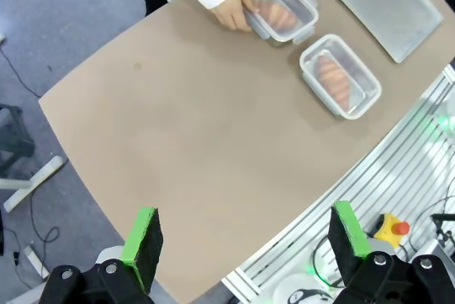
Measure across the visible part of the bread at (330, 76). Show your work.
Physical size ≈ 11.7 cm
Opposite edges: (316, 61), (349, 96)
Size in pixels = √((349 − 316)² + (96 − 61)²) = 48 px
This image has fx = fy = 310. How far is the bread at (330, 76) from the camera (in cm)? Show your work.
Distance = focal length × physical size ÷ size in pixels = 310 × 11.7 ÷ 48 = 75.6 cm
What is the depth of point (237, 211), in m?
0.637
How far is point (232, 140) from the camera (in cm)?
66.5
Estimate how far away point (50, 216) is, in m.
1.370
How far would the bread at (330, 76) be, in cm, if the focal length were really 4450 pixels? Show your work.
Distance = focal length × physical size ÷ size in pixels = 4450 × 11.7 ÷ 48 = 1084.7 cm
